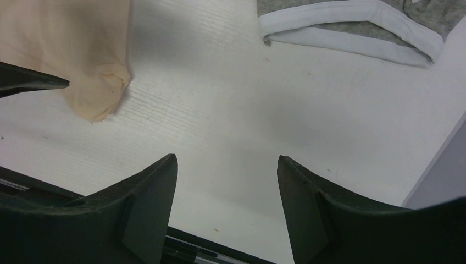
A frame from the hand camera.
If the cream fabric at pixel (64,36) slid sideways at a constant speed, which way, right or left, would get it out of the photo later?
Right
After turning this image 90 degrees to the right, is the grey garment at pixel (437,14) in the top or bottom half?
Bottom
